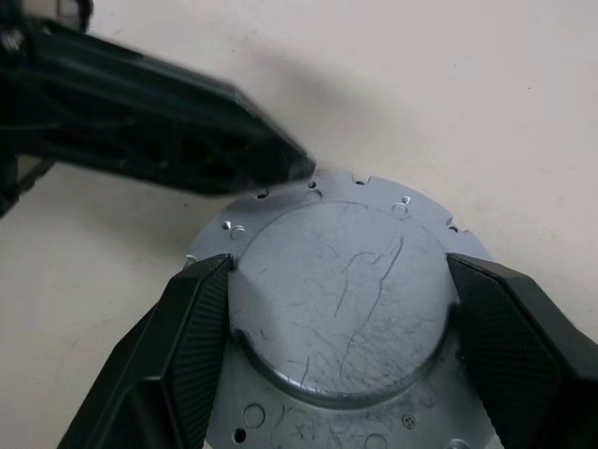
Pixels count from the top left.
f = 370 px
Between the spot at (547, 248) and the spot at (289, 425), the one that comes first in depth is the spot at (289, 425).
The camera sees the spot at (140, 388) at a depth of 5.7 centimetres.
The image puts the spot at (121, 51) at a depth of 7.7 centimetres.
